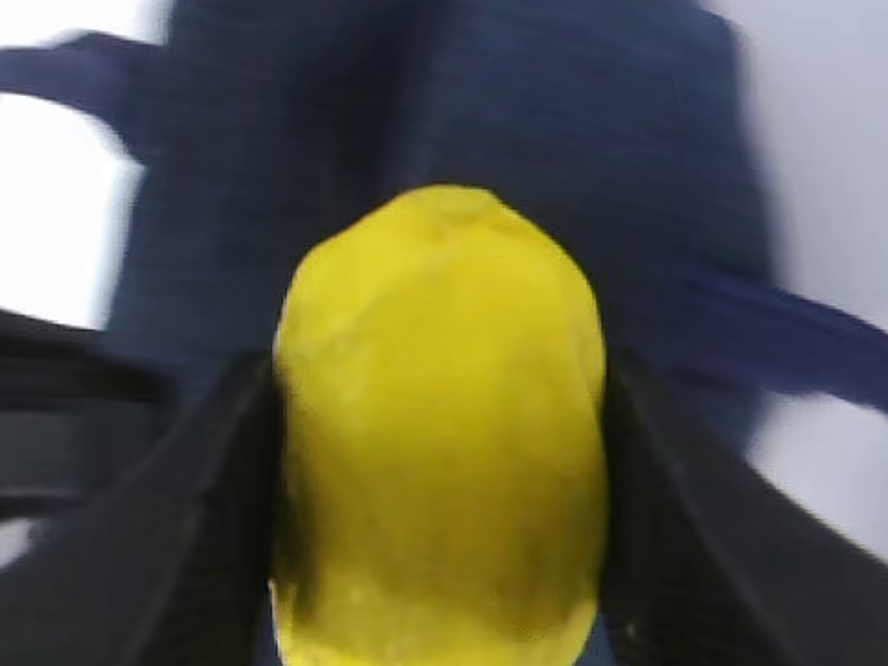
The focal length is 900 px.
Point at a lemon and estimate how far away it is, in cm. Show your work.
Pixel: (438, 444)
Edge pixels: (284, 442), (603, 442)
Size in pixels = 603 − 284 = 319 px
Actual size ≈ 3.6 cm
Depth = focal length × actual size ÷ size in pixels = 900 × 3.6 ÷ 319 = 10.2 cm
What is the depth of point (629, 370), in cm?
11.0
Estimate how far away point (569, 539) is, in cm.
10.1
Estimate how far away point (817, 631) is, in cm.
6.2
